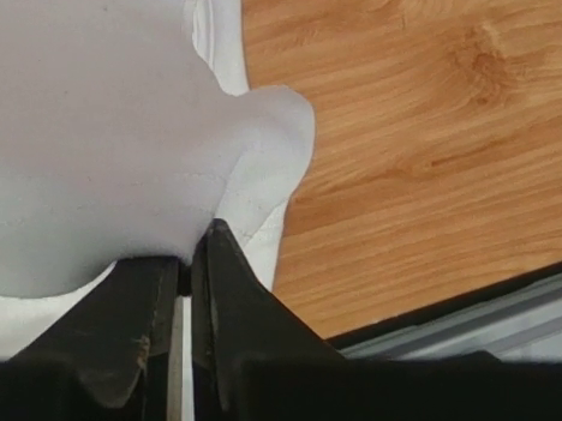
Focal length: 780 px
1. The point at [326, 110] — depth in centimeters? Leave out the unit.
32.7
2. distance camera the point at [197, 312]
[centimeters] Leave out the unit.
10.1
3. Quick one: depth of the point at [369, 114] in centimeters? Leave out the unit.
33.6
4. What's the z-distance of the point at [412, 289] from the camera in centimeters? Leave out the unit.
38.1
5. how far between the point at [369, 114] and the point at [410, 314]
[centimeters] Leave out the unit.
10.6
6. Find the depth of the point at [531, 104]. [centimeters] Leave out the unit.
37.0
